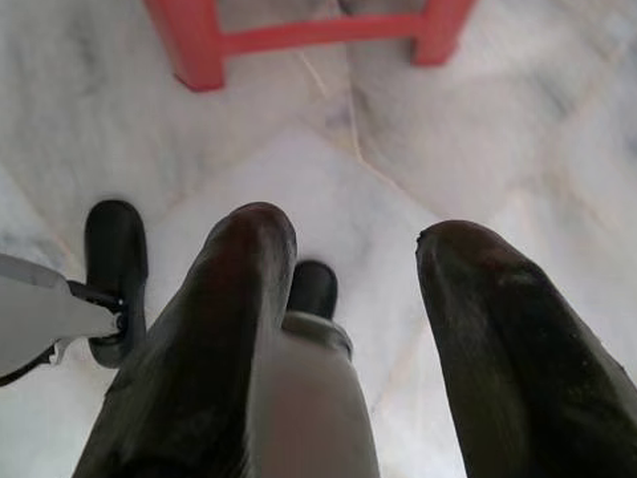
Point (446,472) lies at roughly 26.0in from the camera.
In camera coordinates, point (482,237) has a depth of 3.5in.
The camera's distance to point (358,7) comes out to 24.8in.
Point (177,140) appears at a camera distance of 25.1in.
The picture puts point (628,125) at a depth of 25.4in.
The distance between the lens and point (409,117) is 25.1in.
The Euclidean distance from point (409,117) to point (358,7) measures 5.8in.
